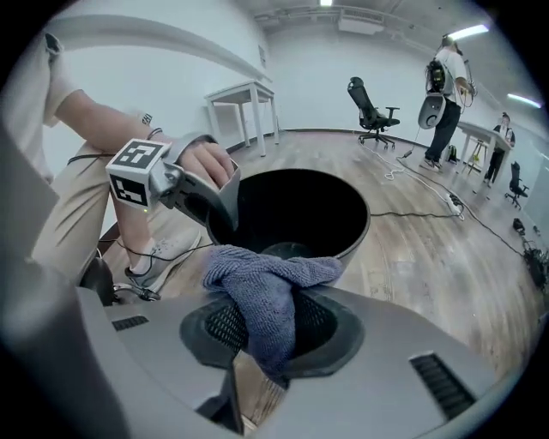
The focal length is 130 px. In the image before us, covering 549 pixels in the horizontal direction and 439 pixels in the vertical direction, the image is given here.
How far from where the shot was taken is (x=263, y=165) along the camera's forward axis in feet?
3.659

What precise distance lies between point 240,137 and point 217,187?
7.279 feet

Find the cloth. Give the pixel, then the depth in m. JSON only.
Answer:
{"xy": [267, 287], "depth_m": 0.074}

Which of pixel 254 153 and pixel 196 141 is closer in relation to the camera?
pixel 196 141

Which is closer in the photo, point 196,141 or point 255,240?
point 196,141

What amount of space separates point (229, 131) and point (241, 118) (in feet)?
1.242

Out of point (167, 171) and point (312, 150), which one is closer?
point (167, 171)

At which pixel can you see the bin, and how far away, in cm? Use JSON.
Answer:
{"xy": [296, 210], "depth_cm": 24.8}

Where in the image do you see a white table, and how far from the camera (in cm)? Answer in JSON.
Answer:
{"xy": [256, 116], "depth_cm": 106.6}

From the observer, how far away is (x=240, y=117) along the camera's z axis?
1.781 metres

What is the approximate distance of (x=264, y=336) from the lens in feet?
0.235

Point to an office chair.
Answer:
(371, 107)

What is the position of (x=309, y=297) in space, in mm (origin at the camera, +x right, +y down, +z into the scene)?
(23, 50, 72)

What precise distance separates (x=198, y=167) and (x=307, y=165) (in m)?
1.008

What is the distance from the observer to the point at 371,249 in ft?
1.173

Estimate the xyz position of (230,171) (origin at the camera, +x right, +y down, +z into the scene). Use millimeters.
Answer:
(-64, -69, 184)

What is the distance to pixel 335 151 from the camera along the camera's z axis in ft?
4.263

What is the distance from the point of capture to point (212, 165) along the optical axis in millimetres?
163

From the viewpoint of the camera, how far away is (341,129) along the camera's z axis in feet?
8.939

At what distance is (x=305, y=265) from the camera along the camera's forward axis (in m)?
0.087

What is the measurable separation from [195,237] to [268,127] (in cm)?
325.1
